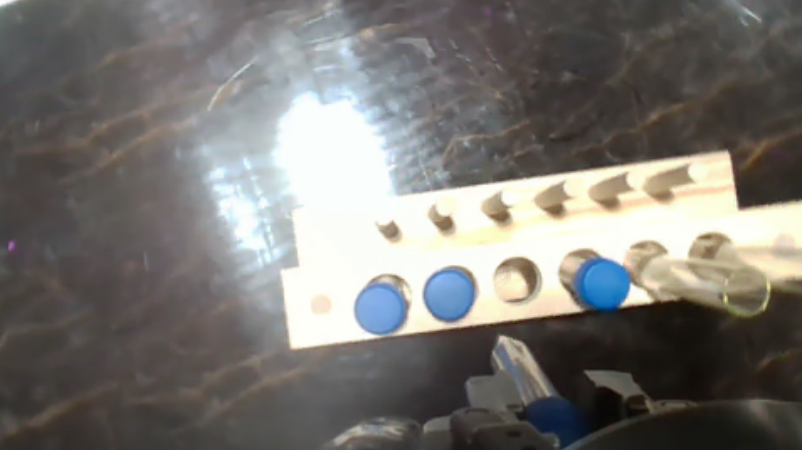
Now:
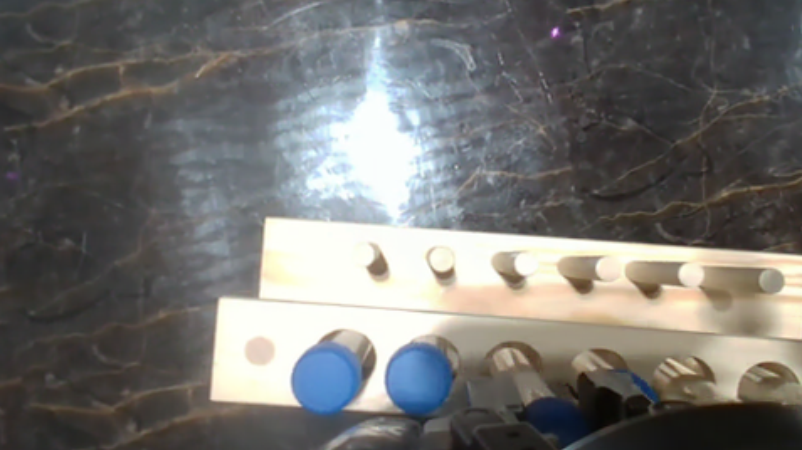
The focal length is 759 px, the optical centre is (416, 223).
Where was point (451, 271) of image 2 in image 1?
[450, 221]
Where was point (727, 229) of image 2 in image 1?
[661, 144]
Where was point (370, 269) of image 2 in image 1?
[385, 233]
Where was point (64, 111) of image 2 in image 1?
[107, 158]
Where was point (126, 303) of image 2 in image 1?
[191, 303]
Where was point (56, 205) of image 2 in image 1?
[116, 236]
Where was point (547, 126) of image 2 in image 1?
[502, 91]
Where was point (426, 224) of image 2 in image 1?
[422, 189]
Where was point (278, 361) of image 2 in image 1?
[336, 308]
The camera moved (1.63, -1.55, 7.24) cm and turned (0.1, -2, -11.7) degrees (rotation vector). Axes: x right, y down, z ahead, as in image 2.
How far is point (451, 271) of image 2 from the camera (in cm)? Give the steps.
Match in image 1: (450, 221)
Lens distortion: small
Corrected for the turn = (450, 221) rotated by (-0.1, 2, 11.7) degrees = (476, 232)
Parallax in y = 232 - 271 = -39 px
Pixels from centre = 232 - 223 = 9 px
Depth = (focal length * move down - pixels from centre * move ahead) / parallax = (759 * (-1.55) - 9 * 7.24) / (-39) = (-1176.45 - 65.16) / (-39) = -1241.61 / (-39) = 31.8 cm
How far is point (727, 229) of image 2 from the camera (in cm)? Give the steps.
Match in image 1: (661, 144)
Lens distortion: small
Corrected for the turn = (661, 144) rotated by (-0.1, 2, 11.7) degrees = (701, 199)
Parallax in y = 199 - 229 = -30 px
Pixels from centre = 199 - 223 = -24 px
Depth = (focal length * move down - pixels from centre * move ahead) / parallax = (759 * (-1.55) - (-24) * 7.24) / (-30) = (-1176.45 - (-173.76)) / (-30) = -1002.69 / (-30) = 33.4 cm
